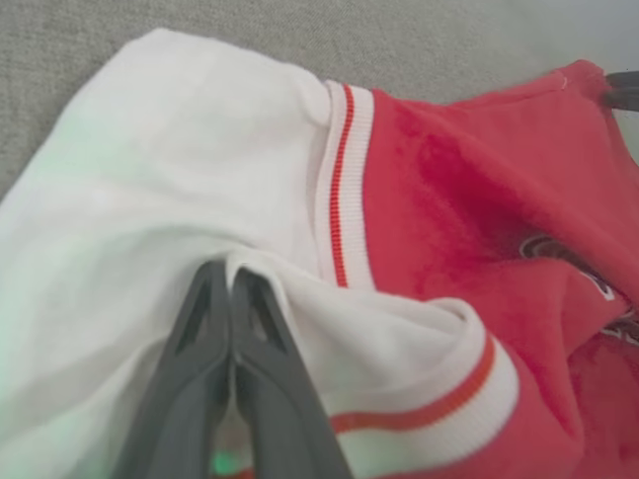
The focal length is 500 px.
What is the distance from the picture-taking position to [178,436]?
0.207 feet

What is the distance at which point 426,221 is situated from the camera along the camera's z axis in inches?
5.95

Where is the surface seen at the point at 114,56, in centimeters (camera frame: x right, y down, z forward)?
(-4.6, -4.1, 10.4)

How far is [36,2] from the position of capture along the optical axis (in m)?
0.100

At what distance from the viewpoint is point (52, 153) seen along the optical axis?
0.090 m

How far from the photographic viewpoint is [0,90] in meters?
0.089

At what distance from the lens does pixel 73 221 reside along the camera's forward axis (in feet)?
0.276

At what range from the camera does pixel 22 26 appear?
9.6 cm

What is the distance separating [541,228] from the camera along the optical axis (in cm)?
17.1

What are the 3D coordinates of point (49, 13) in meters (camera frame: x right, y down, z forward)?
(-0.061, -0.052, 0.101)

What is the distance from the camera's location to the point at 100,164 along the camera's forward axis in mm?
93

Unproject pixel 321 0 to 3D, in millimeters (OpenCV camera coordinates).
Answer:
(1, -87, 176)
